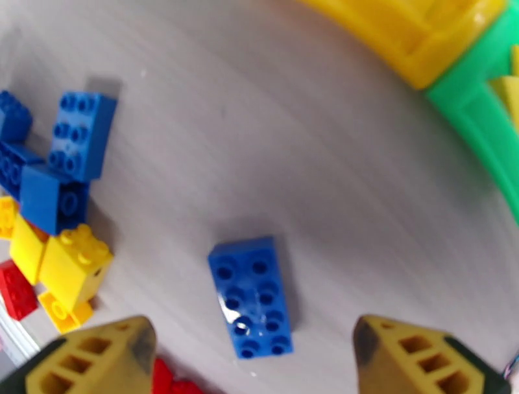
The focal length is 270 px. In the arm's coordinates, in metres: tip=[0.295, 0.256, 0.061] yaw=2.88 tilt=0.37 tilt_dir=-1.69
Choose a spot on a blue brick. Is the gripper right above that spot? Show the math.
Blue brick: at (244, 266)
Going straight down, the gripper lands at: (266, 298)
Offset right in the picture: about -0.010 m
Offset up in the picture: about 0.015 m
Picture right, in the arm's axes = (cos(yaw), sin(yaw)) = (cos(2.88), sin(2.88)) = (-0.966, 0.259)
Picture up, in the arm's axes = (-sin(yaw), cos(yaw)) = (-0.259, -0.966)
Move = offset right * picture right + offset up * picture up = -0.010 * (-0.966, 0.259) + 0.015 * (-0.259, -0.966) = (0.006, -0.017) m
New position = tip + move = (0.295, 0.256) + (0.006, -0.017) = (0.301, 0.239) m
Length of the move = sqrt(0.006^2 + (-0.017)^2) = 0.018 m
Lined up (within 0.02 m)? 0.018 < 0.02, so yes
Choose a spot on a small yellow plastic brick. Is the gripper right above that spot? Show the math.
Small yellow plastic brick: at (76, 260)
Going straight down, the gripper lands at: (266, 298)
Offset right in the picture: about -0.101 m
Offset up in the picture: about 0.013 m
Picture right, in the arm's axes = (cos(yaw), sin(yaw)) = (cos(2.88), sin(2.88)) = (-0.966, 0.259)
Picture up, in the arm's axes = (-sin(yaw), cos(yaw)) = (-0.259, -0.966)
Move = offset right * picture right + offset up * picture up = -0.101 * (-0.966, 0.259) + 0.013 * (-0.259, -0.966) = (0.094, -0.039) m
New position = tip + move = (0.295, 0.256) + (0.094, -0.039) = (0.389, 0.217) m
Length of the move = sqrt(0.094^2 + (-0.039)^2) = 0.102 m
Lined up (within 0.02 m)? 0.102 >= 0.02, so no
